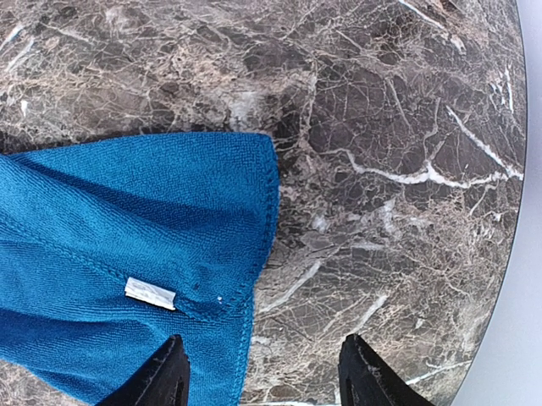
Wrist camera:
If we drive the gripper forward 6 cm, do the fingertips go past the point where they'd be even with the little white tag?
Yes

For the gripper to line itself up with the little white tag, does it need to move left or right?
Left

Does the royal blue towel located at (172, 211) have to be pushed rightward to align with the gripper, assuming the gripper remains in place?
Yes

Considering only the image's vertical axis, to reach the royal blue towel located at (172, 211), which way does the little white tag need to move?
Up

